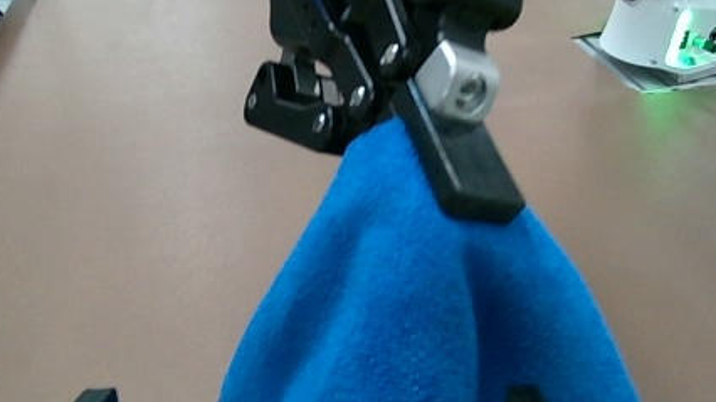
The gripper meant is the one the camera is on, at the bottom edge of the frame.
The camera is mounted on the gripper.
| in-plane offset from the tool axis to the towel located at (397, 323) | Right: 0.8 inches; up: 1.0 inches |
